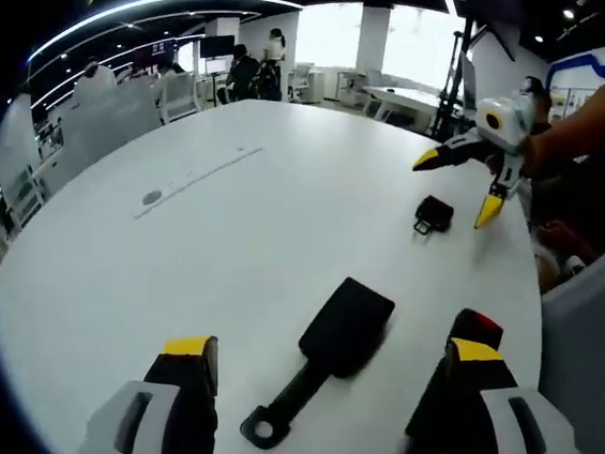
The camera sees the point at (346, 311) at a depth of 167 mm.
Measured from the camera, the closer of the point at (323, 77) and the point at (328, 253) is the point at (328, 253).
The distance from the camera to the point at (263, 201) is 325 mm.
